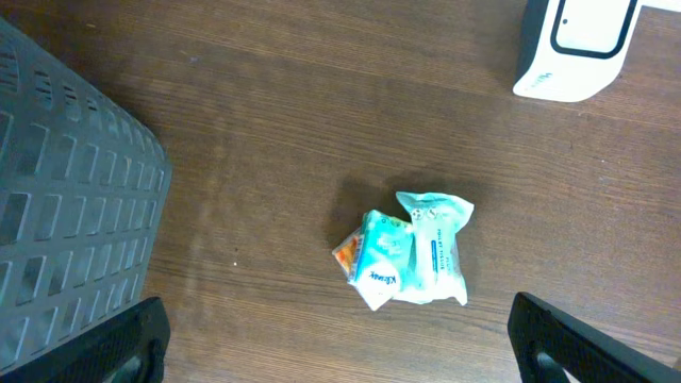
Q1. Getting the packet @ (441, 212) to the grey crate @ (86, 168) means moving it which way on screen, right or left?
A1. left

Q2. Would the gripper fingertips overshoot the grey crate @ (86, 168) given a forward move of 2.4 in? Yes or no?
A2. no

Q3. Is advancing the gripper 4.2 in too little to take its fingertips up to the packet? Yes or no?
A3. yes

